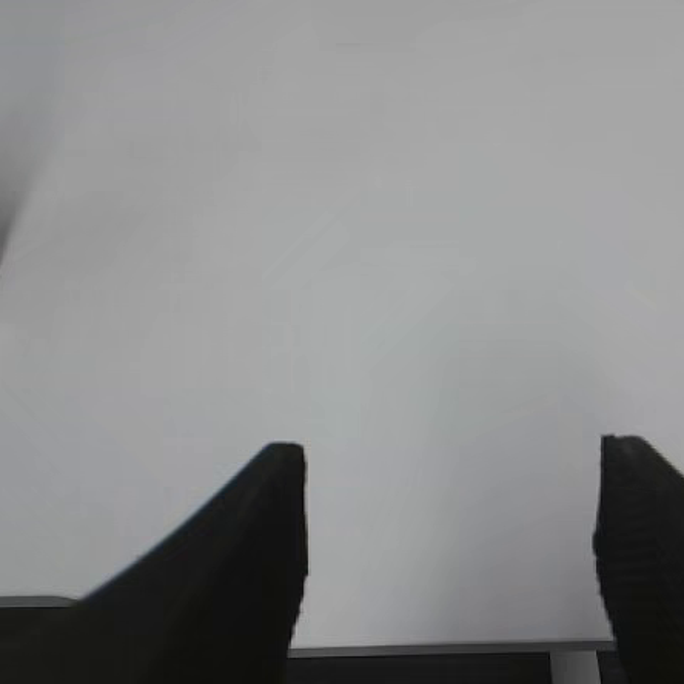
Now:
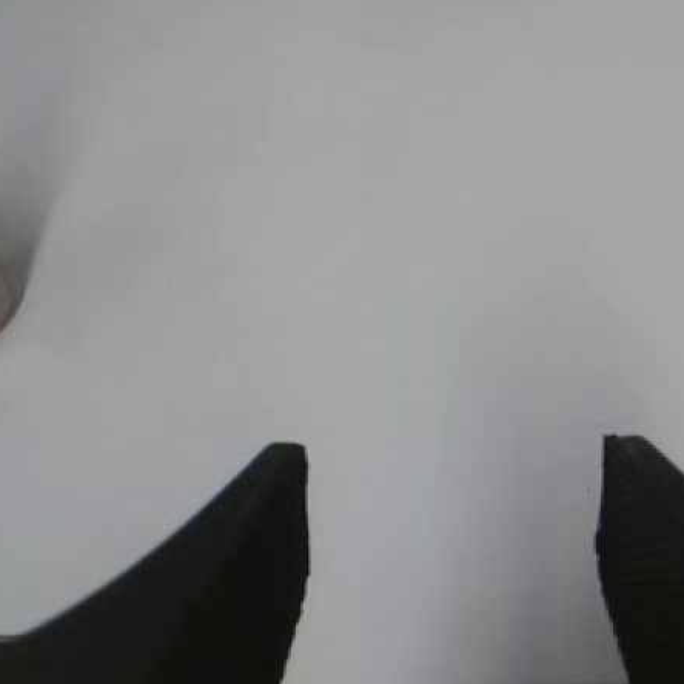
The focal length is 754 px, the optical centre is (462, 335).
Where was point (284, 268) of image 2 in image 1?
[261, 251]
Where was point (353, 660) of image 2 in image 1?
[325, 623]
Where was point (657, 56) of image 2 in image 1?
[626, 62]
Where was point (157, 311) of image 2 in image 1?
[132, 290]
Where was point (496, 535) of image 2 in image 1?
[471, 502]
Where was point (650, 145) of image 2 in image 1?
[621, 142]
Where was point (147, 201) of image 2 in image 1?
[124, 187]
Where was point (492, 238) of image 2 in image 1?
[468, 224]
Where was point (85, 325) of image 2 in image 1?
[58, 303]
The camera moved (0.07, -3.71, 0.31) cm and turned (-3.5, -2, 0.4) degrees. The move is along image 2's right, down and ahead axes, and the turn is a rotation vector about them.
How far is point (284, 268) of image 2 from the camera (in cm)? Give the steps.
In image 1: (261, 251)
Lens distortion: small
Without the rotation = (261, 251) rotated by (3.5, 2, -0.4) degrees = (287, 206)
Parallax in y = 206 − 268 = -62 px
Pixels from centre = 206 − 335 = -129 px
Depth = (focal length × move down − pixels from centre × move ahead) / parallax = (754 × (-3.71) − (-129) × 0.31) / (-62) = (-2797.34 − (-39.99)) / (-62) = -2757.35 / (-62) = 44.5 cm
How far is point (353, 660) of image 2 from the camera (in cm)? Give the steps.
In image 1: (325, 623)
Lens distortion: small
Without the rotation = (325, 623) rotated by (3.5, 2, -0.4) degrees = (356, 571)
Parallax in y = 571 − 660 = -89 px
Pixels from centre = 571 − 335 = 236 px
Depth = (focal length × move down − pixels from centre × move ahead) / parallax = (754 × (-3.71) − 236 × 0.31) / (-89) = (-2797.34 − 73.16) / (-89) = -2870.5 / (-89) = 32.3 cm
